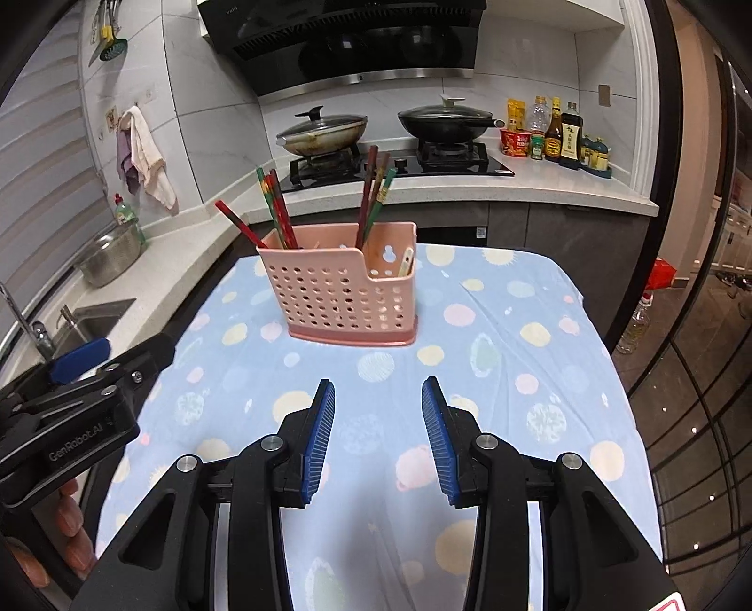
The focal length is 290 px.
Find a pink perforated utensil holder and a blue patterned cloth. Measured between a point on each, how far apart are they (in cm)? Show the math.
Pink perforated utensil holder: at (338, 293), depth ~ 33.5 cm
Blue patterned cloth: at (510, 344), depth ~ 35.2 cm
Difference in the image plane ~ 22.8 cm
Depth difference = 35.2 - 33.5 = 1.7 cm
Distance = sqrt(difference in the image plane**2 + depth difference**2) = sqrt(22.8**2 + 1.7**2) = 22.9 cm
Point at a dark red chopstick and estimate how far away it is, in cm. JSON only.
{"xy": [220, 204], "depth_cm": 27.3}
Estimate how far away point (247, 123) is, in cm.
90.3
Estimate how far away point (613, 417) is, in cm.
24.6
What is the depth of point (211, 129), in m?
0.692
